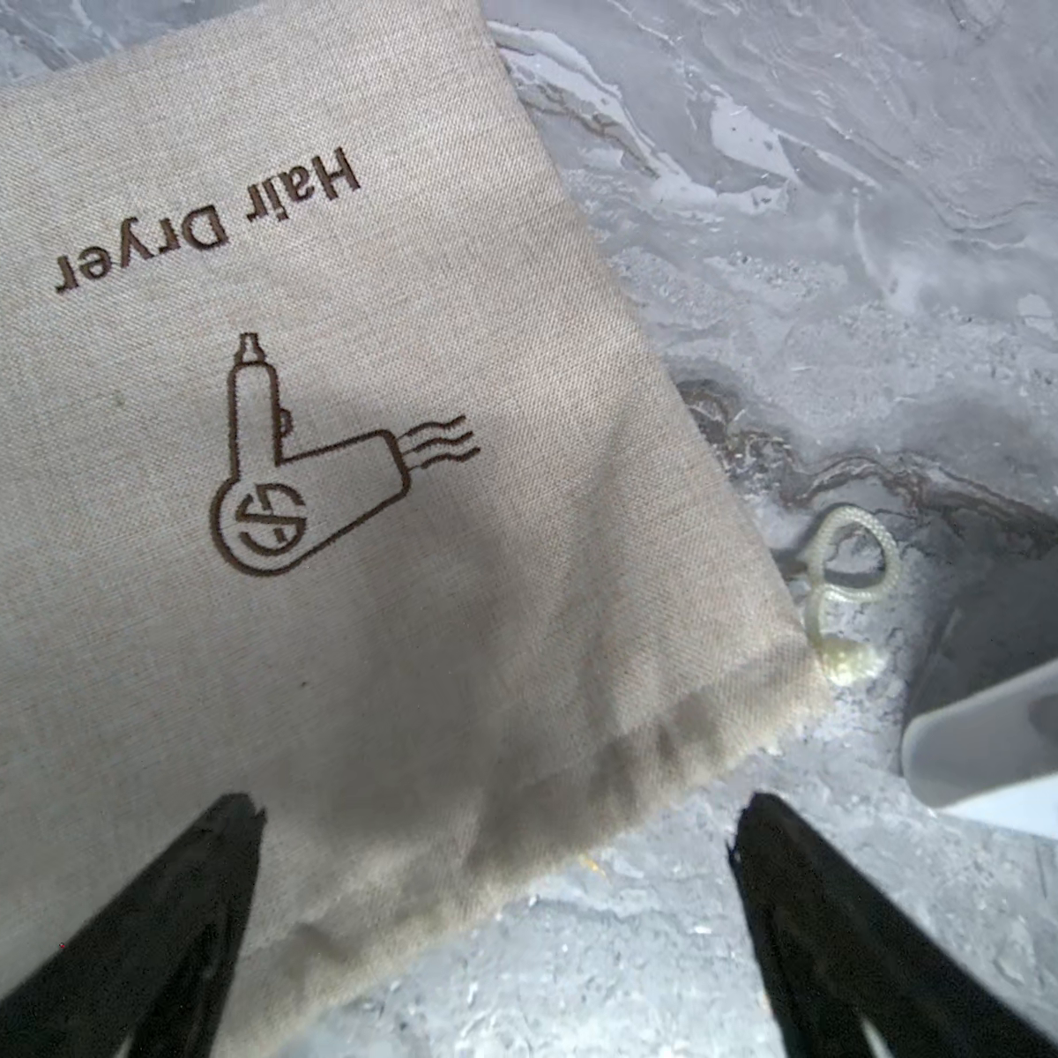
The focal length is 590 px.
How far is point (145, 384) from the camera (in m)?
0.162
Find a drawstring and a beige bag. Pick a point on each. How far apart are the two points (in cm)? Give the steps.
Drawstring: at (853, 663), depth ~ 16.4 cm
Beige bag: at (289, 516), depth ~ 15.9 cm
Gap across the image ~ 15.9 cm
Depth gap = 16.4 - 15.9 = 0.5 cm
Straight-line distance = sqrt(gap across the image**2 + depth gap**2) = sqrt(15.9**2 + 0.5**2) = 15.9 cm
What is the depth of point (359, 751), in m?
0.148
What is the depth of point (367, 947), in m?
0.138
